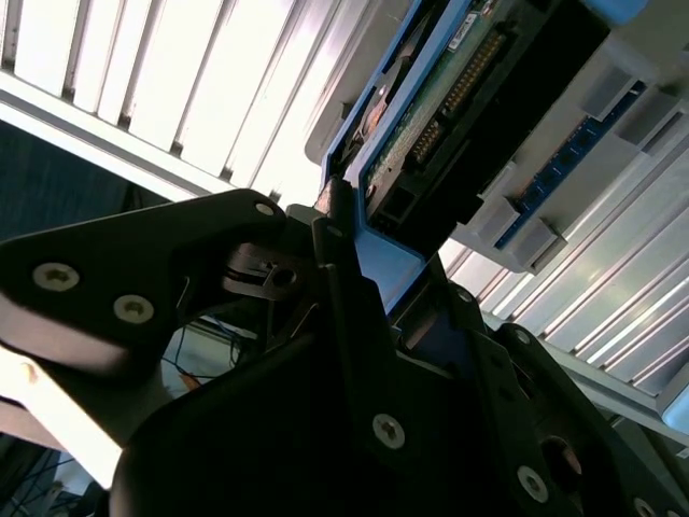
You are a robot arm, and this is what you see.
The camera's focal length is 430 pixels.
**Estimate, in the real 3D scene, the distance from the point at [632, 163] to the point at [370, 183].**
25.5 centimeters

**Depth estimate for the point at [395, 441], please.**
6.9 centimeters

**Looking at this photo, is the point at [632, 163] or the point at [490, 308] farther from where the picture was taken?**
the point at [490, 308]

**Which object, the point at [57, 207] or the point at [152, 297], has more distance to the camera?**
the point at [57, 207]

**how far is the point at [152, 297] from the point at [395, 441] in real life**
4.9 centimeters

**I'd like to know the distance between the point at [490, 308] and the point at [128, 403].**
35.1 centimeters

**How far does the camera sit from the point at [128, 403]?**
7.1 centimeters

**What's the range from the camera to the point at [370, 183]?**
15.3 centimeters

